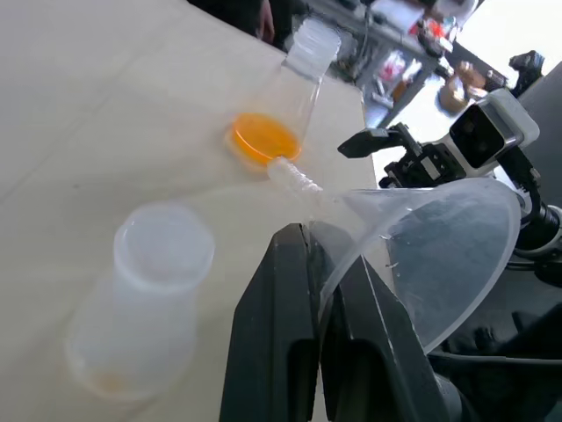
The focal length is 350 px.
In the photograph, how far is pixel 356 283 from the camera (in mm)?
67

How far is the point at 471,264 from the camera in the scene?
0.122 metres

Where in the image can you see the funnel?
(422,245)

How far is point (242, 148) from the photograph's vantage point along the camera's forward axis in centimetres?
40.2

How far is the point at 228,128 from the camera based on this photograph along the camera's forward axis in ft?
1.356

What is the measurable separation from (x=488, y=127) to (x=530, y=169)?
4.8 centimetres

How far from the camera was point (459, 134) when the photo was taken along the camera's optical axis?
0.274 m

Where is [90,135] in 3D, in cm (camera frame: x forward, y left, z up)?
(32.2, 17.7, 7.2)

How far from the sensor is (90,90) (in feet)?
1.172

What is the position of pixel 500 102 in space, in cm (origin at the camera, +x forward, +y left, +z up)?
(25.6, -16.4, 8.3)

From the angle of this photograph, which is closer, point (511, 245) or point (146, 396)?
point (511, 245)

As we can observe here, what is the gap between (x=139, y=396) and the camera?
0.681 feet

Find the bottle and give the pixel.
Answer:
(145, 298)

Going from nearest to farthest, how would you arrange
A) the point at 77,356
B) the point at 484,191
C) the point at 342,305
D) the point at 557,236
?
the point at 342,305
the point at 484,191
the point at 77,356
the point at 557,236

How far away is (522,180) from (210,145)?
0.971 ft

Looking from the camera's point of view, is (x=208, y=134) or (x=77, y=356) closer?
(x=77, y=356)

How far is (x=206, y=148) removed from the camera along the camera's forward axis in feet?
1.250

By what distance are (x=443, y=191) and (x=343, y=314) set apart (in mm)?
48

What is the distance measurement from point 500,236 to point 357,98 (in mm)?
554
